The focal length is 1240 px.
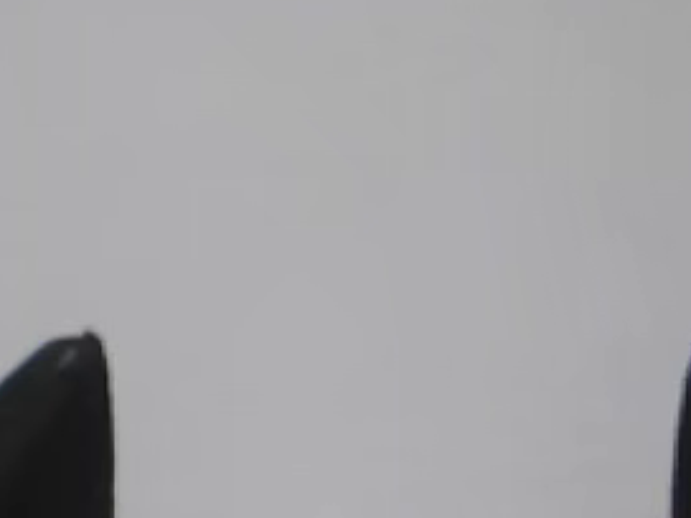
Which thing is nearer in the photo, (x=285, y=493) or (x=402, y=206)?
(x=285, y=493)

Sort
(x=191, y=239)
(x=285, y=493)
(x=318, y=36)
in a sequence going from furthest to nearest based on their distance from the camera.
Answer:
(x=318, y=36) → (x=191, y=239) → (x=285, y=493)

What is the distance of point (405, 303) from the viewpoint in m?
0.414

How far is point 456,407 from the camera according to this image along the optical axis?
0.390 m

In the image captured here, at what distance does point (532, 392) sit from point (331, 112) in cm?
13.6

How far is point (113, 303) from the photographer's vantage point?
0.421m

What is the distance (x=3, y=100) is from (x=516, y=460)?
0.240m

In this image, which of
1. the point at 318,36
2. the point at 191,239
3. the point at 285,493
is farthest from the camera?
the point at 318,36

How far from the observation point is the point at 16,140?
46.6 centimetres

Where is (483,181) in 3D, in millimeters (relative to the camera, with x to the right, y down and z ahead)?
(49, -27, 442)

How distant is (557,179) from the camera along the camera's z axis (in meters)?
0.441

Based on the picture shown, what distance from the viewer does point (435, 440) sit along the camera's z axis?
385mm

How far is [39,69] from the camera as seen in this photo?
48.8 centimetres

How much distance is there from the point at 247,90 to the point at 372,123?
52 mm

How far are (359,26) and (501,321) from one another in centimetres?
14.9

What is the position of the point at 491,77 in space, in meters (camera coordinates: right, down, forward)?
(0.056, -0.069, 0.472)

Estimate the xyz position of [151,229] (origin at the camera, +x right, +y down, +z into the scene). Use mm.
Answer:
(-68, -10, 438)

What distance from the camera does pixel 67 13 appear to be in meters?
0.507

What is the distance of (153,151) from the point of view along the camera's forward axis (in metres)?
0.460

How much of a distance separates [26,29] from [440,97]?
17.3 cm

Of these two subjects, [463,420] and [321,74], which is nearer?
[463,420]

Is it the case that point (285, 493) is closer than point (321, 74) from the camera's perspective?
Yes

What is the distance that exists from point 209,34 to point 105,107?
53mm
